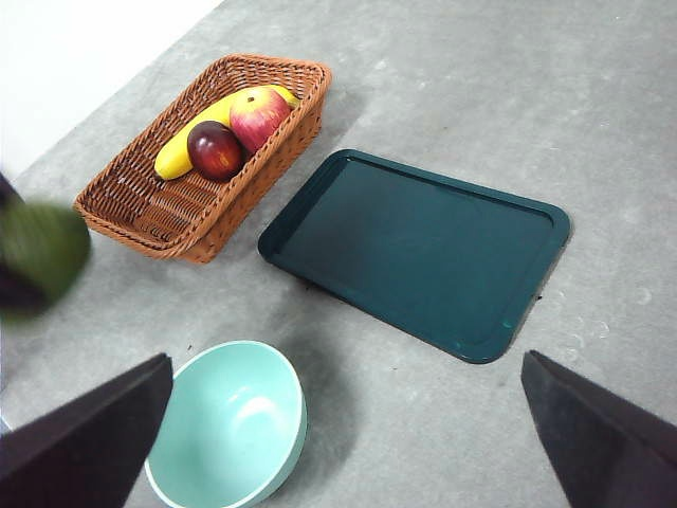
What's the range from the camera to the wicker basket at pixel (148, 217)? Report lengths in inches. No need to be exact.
The wicker basket at pixel (148, 217) sits about 22in away.
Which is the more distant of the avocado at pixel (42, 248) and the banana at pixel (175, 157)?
The banana is the farther one.
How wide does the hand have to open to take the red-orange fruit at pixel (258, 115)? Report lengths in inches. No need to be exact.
Somewhere near 3in.
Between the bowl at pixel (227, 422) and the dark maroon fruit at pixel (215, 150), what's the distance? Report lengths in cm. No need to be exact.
approx 29cm
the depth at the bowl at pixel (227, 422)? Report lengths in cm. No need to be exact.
Roughly 39cm.
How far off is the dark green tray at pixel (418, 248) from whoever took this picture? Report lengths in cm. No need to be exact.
Somewhere near 44cm.
